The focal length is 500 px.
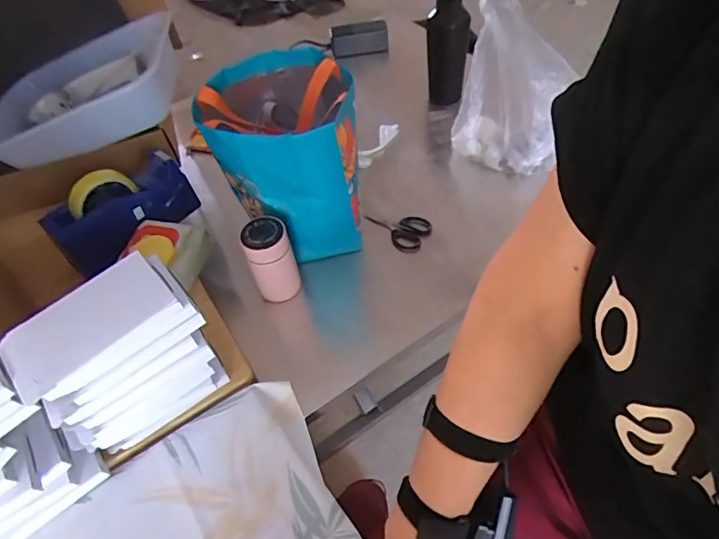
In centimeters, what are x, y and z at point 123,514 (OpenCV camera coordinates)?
(-25.7, 26.6, 54.2)

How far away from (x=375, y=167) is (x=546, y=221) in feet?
2.069

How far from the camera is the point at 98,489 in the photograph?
560 mm

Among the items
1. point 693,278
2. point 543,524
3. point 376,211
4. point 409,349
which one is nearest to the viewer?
point 693,278

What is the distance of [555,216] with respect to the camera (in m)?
0.323

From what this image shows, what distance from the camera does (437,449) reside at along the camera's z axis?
0.426 metres

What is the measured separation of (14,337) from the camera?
0.476 m

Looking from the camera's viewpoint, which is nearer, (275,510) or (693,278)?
(693,278)

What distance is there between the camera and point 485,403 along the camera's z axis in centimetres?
37.6

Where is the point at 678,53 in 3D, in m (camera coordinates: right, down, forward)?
(0.141, -0.095, 0.220)

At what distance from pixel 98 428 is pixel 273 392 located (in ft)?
0.630

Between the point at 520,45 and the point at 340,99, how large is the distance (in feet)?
1.160

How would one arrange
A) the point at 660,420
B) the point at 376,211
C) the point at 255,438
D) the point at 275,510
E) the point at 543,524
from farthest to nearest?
1. the point at 376,211
2. the point at 255,438
3. the point at 275,510
4. the point at 543,524
5. the point at 660,420

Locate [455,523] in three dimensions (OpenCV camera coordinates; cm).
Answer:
(7.5, 19.9, 39.1)

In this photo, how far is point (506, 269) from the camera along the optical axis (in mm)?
353

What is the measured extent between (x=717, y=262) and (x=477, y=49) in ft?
2.319

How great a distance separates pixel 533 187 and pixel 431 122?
265 millimetres

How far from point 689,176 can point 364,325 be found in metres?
0.537

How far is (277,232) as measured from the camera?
0.673m

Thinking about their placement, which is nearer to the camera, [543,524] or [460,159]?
[543,524]

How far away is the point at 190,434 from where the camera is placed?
1.950ft

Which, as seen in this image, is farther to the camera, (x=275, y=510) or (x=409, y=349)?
(x=409, y=349)

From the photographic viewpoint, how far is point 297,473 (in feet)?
1.814
